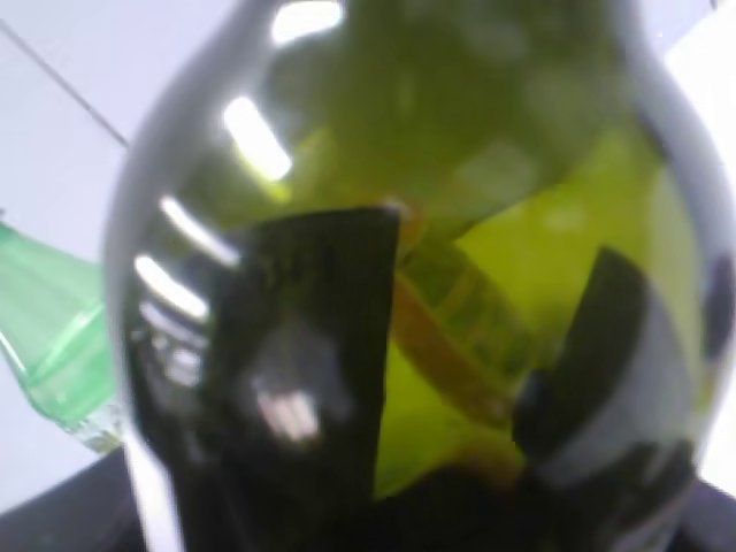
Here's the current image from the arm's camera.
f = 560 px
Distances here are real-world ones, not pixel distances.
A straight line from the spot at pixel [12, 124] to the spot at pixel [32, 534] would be 15.5in long.
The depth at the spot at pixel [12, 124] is 15.0in.
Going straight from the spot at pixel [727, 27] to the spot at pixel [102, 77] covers 15.3in.
